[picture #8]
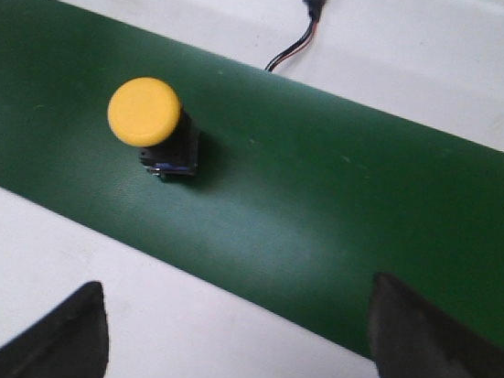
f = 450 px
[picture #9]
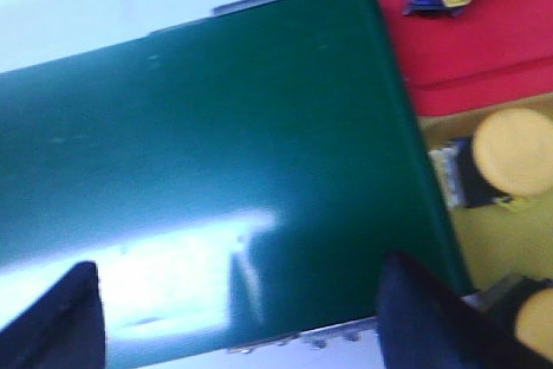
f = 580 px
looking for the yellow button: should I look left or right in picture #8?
left

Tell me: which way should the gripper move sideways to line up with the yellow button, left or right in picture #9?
right

